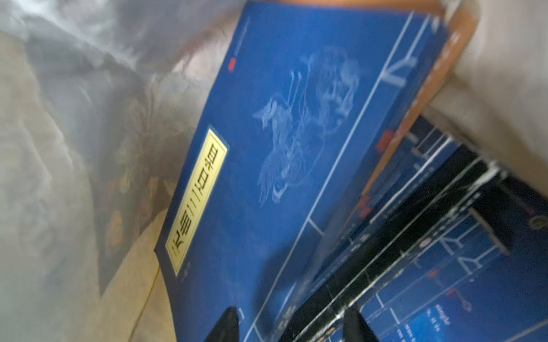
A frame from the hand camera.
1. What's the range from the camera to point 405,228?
about 12.5 centimetres
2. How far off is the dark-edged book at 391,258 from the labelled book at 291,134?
about 8.0 centimetres
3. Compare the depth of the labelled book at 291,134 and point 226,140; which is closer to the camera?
the labelled book at 291,134
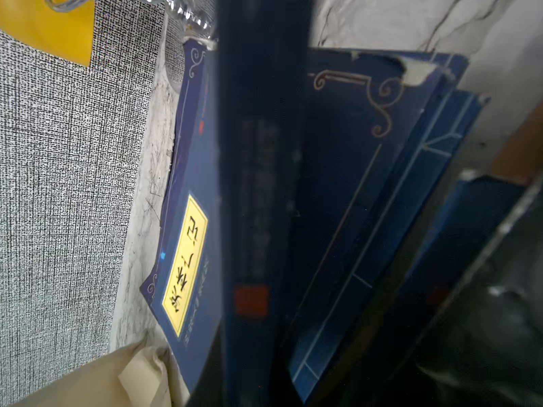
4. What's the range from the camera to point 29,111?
about 32.2 centimetres
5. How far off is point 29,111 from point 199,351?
about 45.7 centimetres
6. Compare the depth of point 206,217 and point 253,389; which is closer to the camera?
point 253,389
